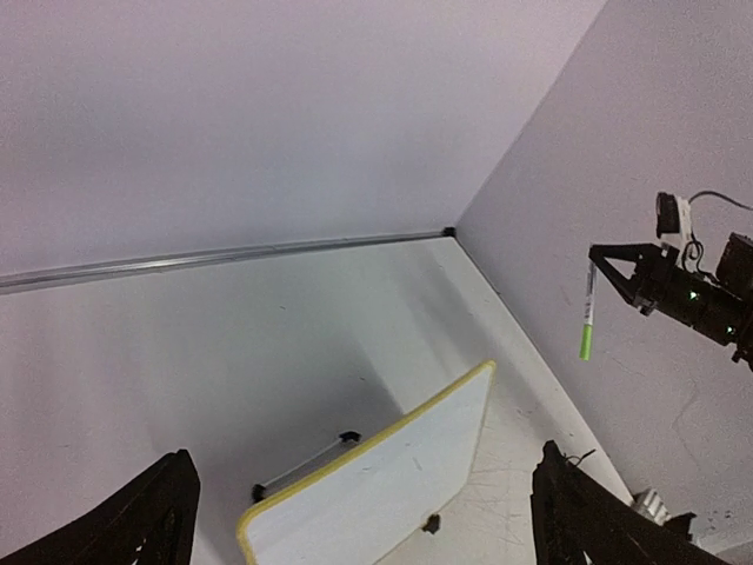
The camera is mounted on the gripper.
Input: If the robot picked up the green marker at 586,336, which way would it have to carry it in the image to reach the yellow-rimmed whiteboard at 354,509, down or up?
Output: down
Input: which direction does the yellow-rimmed whiteboard at 354,509 need to be dragged to reach the green marker at 586,336, right or left?
Output: right
Input: Would a robot that picked up the green marker at 586,336 and carried it to the yellow-rimmed whiteboard at 354,509 need to move it farther from the camera or closer to the camera?
Output: closer
